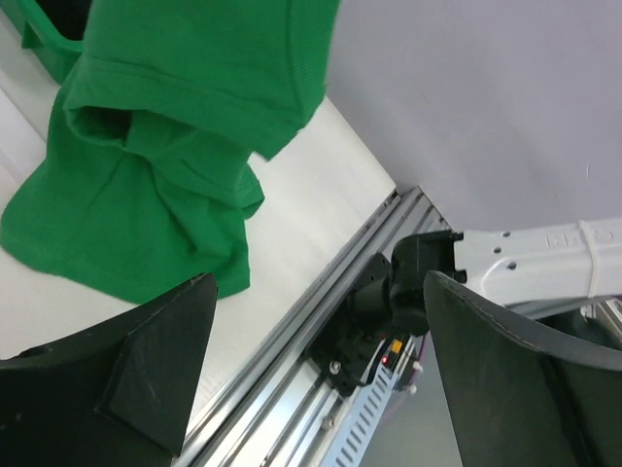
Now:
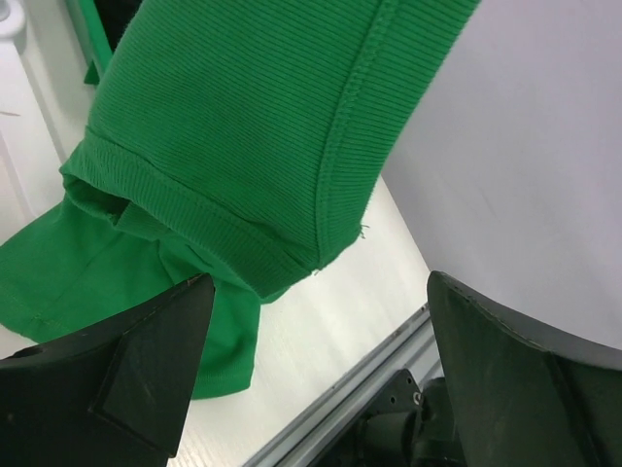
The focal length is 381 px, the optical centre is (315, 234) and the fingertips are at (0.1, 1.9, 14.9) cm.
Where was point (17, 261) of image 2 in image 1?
[26, 214]
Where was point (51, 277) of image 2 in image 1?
[59, 223]
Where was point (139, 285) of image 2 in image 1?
[138, 218]
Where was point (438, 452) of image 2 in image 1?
[408, 285]
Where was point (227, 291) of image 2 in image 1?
[216, 210]
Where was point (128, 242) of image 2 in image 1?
[124, 177]
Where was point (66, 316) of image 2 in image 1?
[84, 253]
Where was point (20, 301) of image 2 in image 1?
[40, 248]
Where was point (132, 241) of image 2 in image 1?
[128, 174]
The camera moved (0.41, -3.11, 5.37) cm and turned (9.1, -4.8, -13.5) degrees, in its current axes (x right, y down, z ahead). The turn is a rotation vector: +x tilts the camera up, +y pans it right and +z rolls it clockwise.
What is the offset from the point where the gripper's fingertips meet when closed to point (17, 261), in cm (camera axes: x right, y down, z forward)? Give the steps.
In image 1: (26, 214)
Lens distortion: small
With the camera's turn undone = (26, 214) rotated by (-9.1, 4.8, 13.5) degrees = (80, 214)
Parallax in x = 80 - 17 = 63 px
Pixels from centre = 80 - 315 = -235 px
Depth = (focal length * move right - pixels from centre * move ahead) / parallax = (381 * 0.41 - (-235) * 5.37) / 63 = (156.21 - (-1261.95)) / 63 = 1418.16 / 63 = 22.5 cm
Right of the camera ~ -17.9 cm
Down from the camera ~ 1.6 cm
Offset = (right, down, depth) - fingertips = (-17.9, 1.6, 22.5) - (0.1, 1.9, 14.9) = (-18.0, -0.3, 7.6) cm
If I closed now, would that point be between the fingertips? no
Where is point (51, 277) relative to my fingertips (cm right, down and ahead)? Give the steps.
In image 1: (59, 223)
Lens distortion: small
With the camera's turn undone = (59, 223) rotated by (-9.1, 4.8, 13.5) degrees = (106, 229)
Parallax in x = 106 - 51 = 55 px
Pixels from centre = 106 - 315 = -209 px
Depth = (focal length * move right - pixels from centre * move ahead) / parallax = (381 * 0.41 - (-209) * 5.37) / 55 = (156.21 - (-1122.33)) / 55 = 1278.54 / 55 = 23.2 cm
Right of the camera ~ -16.3 cm
Down from the camera ~ 2.7 cm
Offset = (right, down, depth) - fingertips = (-16.3, 2.7, 23.2) - (0.1, 1.9, 14.9) = (-16.4, 0.8, 8.3) cm
If I closed now, would that point be between the fingertips? no
